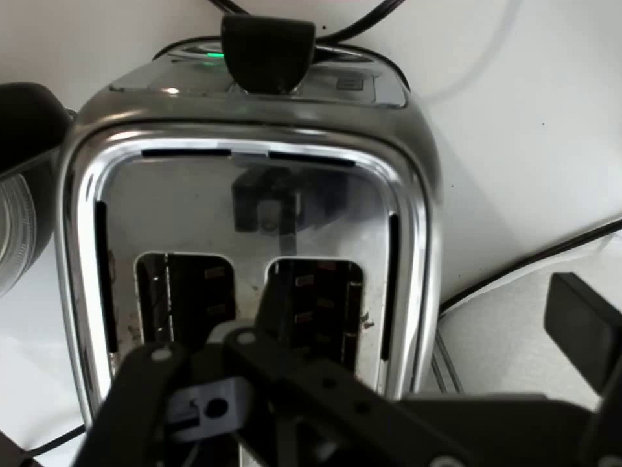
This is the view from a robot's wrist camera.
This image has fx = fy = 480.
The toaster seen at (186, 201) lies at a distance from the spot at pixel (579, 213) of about thirty-three centimetres.
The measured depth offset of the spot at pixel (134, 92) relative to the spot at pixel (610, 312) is four centimetres.
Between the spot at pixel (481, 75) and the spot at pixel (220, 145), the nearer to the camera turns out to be the spot at pixel (220, 145).
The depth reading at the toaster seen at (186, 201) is seventeen centimetres.
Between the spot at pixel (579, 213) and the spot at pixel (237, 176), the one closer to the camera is the spot at pixel (237, 176).
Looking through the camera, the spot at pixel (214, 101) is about seventeen centimetres away.
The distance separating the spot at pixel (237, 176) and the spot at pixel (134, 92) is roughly five centimetres.
